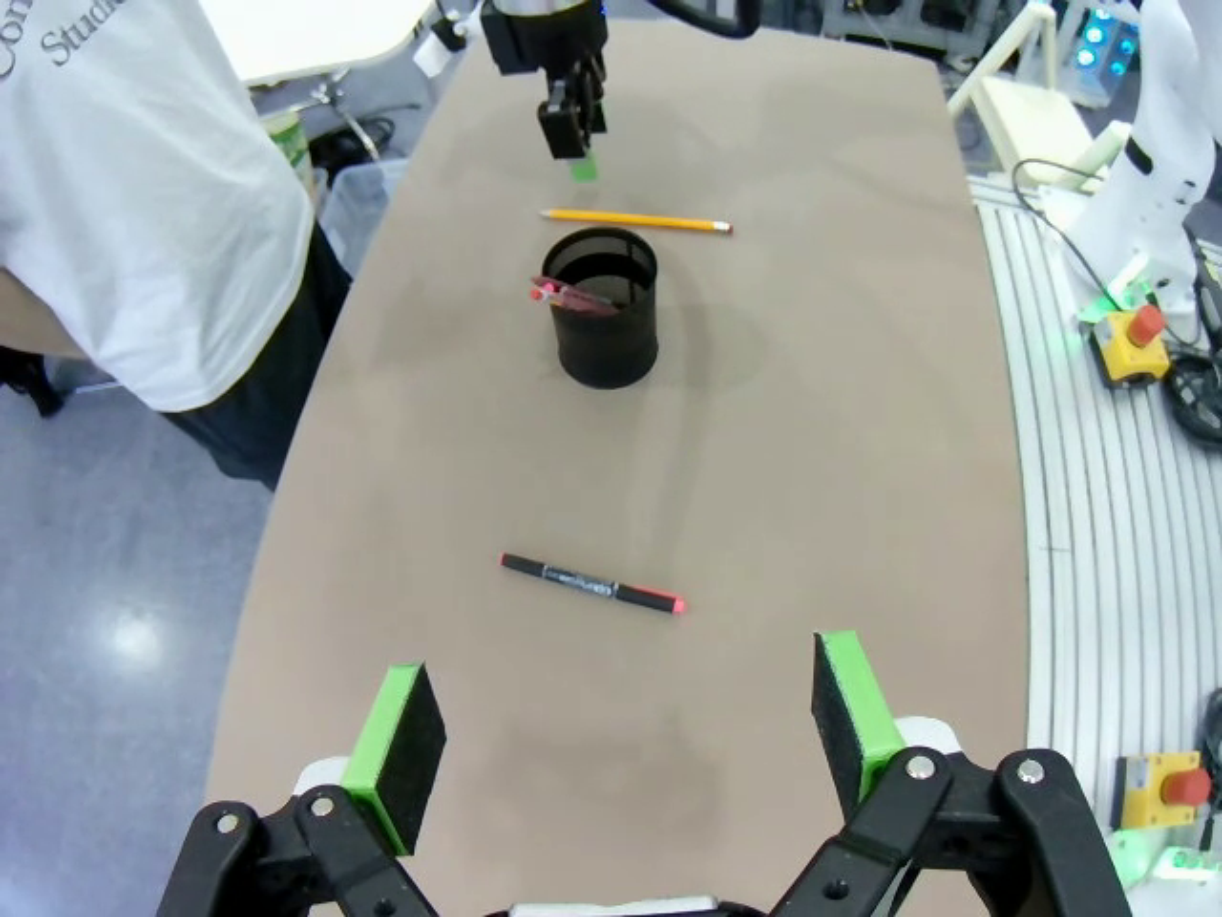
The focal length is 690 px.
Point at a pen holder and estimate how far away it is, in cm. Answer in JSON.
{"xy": [608, 352], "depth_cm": 50.7}
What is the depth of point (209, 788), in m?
0.438
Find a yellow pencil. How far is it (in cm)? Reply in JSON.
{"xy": [554, 214], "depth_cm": 62.7}
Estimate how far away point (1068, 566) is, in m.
0.598
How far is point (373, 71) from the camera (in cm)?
218.6
